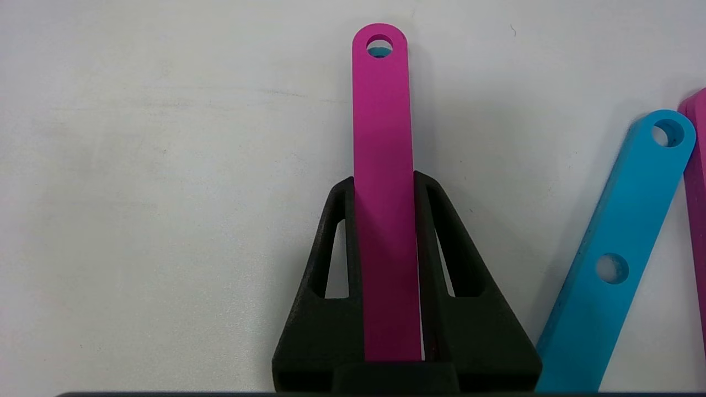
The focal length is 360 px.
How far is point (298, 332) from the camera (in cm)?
7.6
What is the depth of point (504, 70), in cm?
13.6
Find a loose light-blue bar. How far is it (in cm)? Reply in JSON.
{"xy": [618, 248], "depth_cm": 11.4}
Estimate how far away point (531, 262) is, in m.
0.12
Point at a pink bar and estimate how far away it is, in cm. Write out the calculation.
Pixel: (381, 165)
Edge pixels: (355, 193), (413, 191)
Span in the image = √((413 - 355)² + (193 - 191)²) = 58 px
Real span ≈ 1.9 cm
Distance from the camera = focal length × real span / span in the image = 360 × 1.9 / 58 = 11.8 cm
